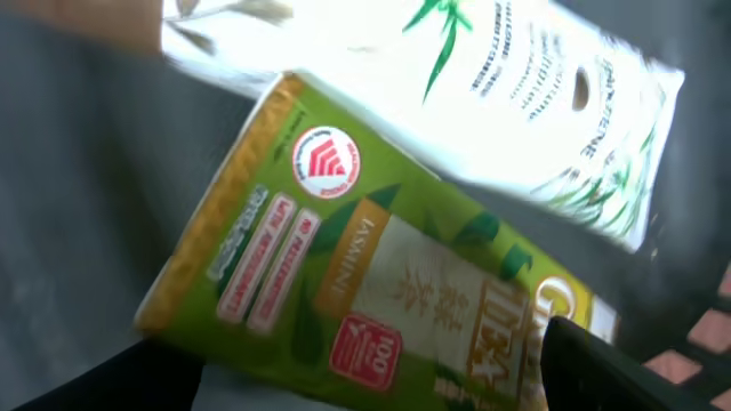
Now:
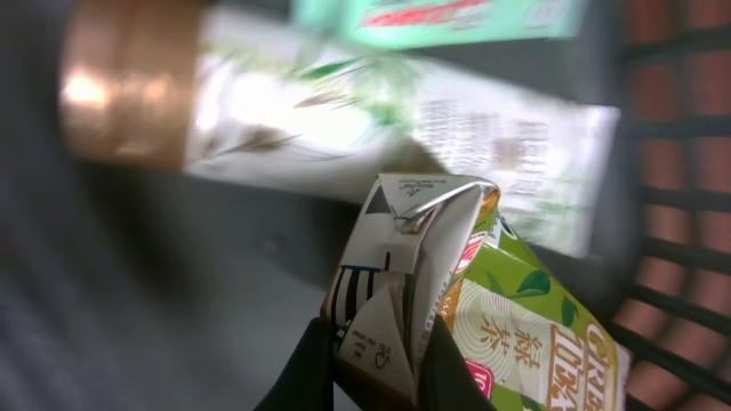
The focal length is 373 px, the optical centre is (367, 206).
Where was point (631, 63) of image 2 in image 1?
out of view
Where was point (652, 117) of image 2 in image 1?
out of view
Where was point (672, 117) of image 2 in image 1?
out of view
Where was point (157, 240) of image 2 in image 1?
hidden
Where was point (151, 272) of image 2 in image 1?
hidden
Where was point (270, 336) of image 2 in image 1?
hidden
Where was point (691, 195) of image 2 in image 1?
out of view
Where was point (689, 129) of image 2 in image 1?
out of view
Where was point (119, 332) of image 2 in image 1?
hidden
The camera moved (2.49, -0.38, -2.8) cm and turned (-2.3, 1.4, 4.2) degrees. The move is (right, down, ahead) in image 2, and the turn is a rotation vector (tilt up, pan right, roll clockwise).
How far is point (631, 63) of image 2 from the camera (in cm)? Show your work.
Same point in image 1: out of view, so can't triangulate
Depth by eye ≈ 18.4 cm
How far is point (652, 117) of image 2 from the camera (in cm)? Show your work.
Same point in image 1: out of view, so can't triangulate
Depth by eye ≈ 18.7 cm
